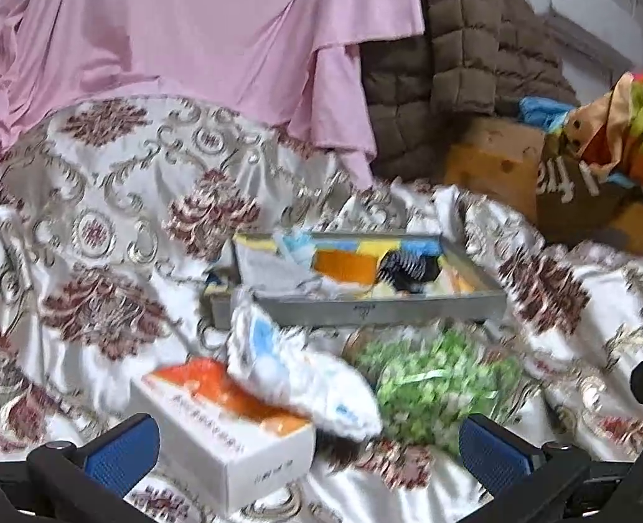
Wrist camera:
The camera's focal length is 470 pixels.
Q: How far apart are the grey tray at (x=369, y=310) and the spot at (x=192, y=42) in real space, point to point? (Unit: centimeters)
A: 92.5 cm.
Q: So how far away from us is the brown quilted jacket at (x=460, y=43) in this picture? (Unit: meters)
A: 0.869 m.
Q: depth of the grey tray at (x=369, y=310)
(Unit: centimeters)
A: 52.0 cm.
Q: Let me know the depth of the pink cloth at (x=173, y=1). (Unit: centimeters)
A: 102.8 cm.
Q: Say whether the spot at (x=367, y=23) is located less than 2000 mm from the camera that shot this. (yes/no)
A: Yes.
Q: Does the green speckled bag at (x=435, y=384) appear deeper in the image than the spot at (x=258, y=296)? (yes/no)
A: No.
